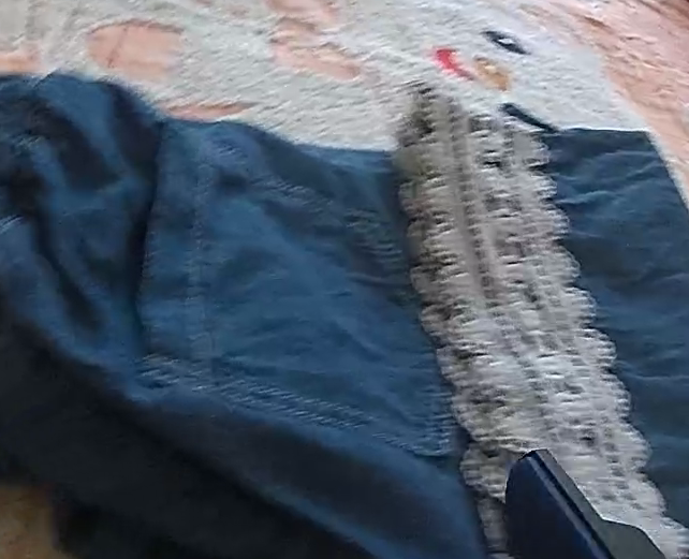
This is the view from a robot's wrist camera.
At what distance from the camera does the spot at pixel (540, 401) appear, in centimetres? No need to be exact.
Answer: 20 centimetres.
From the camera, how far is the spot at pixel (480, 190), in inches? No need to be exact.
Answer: 10 inches.
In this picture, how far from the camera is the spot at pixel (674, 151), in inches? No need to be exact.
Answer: 18 inches.
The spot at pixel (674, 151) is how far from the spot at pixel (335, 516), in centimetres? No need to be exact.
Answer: 43 centimetres.
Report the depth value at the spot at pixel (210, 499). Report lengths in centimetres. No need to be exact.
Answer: 13 centimetres.
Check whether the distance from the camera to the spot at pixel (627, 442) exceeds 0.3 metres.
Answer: No.
